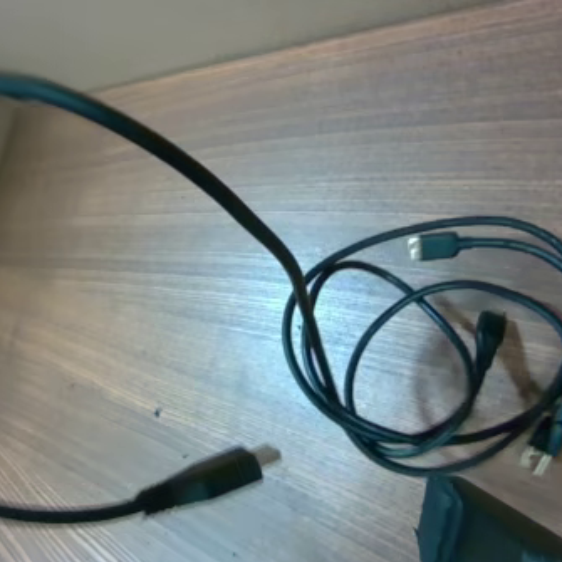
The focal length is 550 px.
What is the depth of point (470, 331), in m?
0.347
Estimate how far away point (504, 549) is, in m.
0.073
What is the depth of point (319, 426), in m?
0.400
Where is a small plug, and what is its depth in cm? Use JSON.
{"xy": [433, 245], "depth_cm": 37.5}
